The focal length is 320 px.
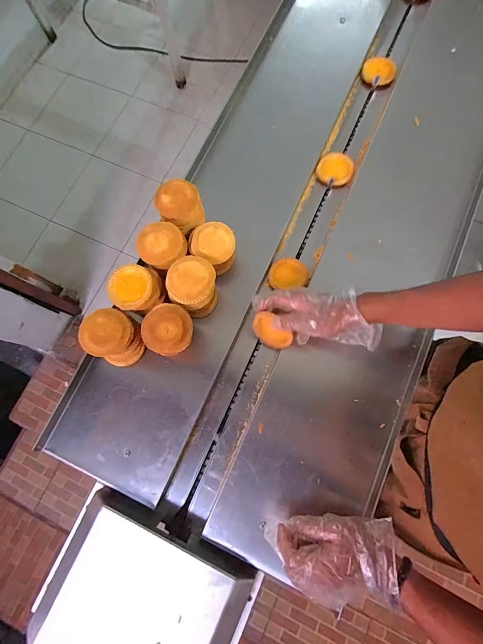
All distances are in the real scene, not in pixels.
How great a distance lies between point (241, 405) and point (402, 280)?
358mm

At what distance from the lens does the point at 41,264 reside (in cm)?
143.6

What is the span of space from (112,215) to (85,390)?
1214 millimetres

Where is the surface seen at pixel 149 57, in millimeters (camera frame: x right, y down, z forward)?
(-462, -1333, 1613)

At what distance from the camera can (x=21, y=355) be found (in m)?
1.814

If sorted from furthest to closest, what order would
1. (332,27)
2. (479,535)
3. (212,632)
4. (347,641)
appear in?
(347,641) → (332,27) → (212,632) → (479,535)

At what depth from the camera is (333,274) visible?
58.1 centimetres

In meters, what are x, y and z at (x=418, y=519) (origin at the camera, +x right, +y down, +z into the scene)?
(0.220, 0.246, 0.392)

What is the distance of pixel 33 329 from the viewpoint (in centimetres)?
119.3

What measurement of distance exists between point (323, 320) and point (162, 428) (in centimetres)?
30.3

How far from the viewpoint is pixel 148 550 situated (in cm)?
43.9

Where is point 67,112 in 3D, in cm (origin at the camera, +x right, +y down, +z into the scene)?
(-84.1, -101.0, 154.0)

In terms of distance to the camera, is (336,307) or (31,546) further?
(31,546)

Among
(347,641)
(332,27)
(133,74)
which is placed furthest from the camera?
(133,74)

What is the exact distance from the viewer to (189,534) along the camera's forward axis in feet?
1.601

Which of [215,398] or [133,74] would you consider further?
[133,74]

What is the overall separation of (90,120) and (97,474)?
1733 mm

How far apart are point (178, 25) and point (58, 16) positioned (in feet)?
2.137

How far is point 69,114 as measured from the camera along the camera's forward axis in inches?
60.97

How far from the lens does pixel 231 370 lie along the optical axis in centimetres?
56.0

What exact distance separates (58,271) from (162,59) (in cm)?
119.7

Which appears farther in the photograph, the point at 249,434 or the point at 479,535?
the point at 249,434

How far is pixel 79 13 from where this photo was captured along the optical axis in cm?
170.0
